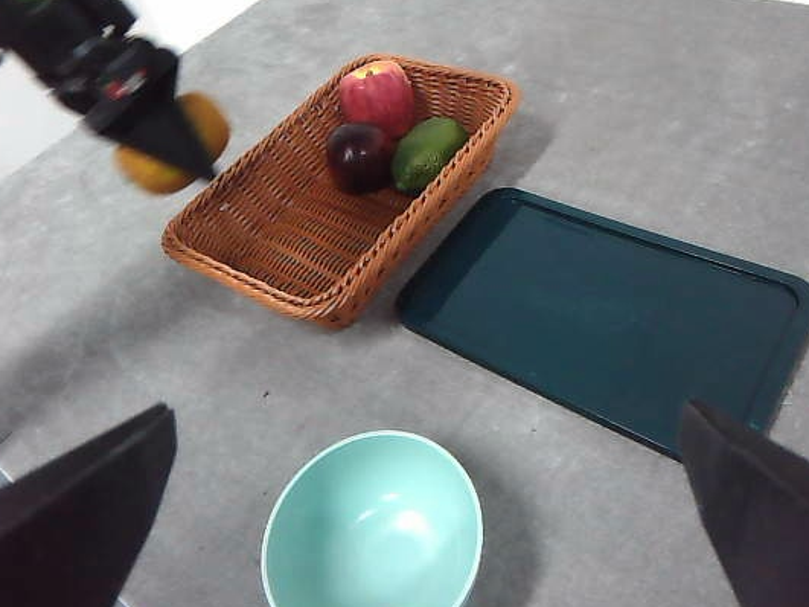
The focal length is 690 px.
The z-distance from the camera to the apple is 0.614 meters.
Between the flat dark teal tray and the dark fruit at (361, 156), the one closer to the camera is the flat dark teal tray.
